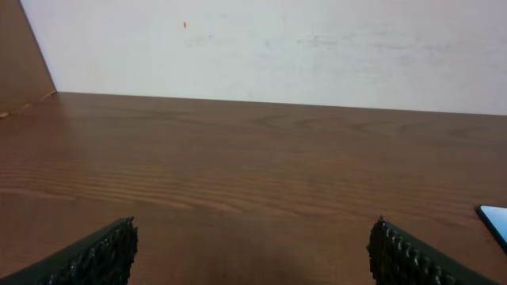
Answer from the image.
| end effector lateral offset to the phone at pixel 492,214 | right 0.296 meters |
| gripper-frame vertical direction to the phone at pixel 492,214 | down |
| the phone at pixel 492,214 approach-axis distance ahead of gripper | 0.176 meters |
